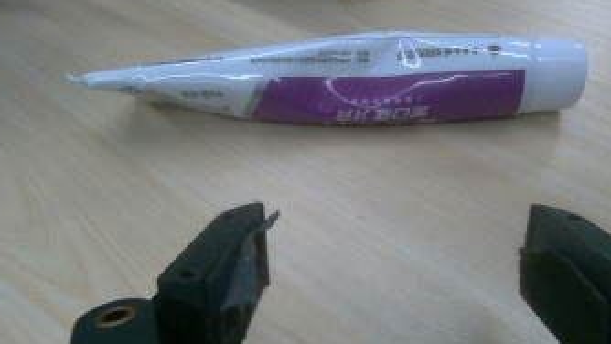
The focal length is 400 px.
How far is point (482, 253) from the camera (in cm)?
14.0
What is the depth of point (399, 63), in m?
0.153
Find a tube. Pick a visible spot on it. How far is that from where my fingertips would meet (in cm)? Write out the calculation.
Where the fingertips would meet: pixel (389, 224), depth ≈ 11.2 cm
Tube: pixel (337, 79), depth ≈ 15.5 cm
Forward = object depth - fingertip depth = 15.5 - 11.2 = 4.3 cm
Right of the fingertips ≈ -1.7 cm
Down from the fingertips ≈ -5.4 cm
Total distance = √(forward² + right² + down²) = √(4.3² + (-1.7)² + (-5.4)²) = 7.1 cm
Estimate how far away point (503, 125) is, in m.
0.167
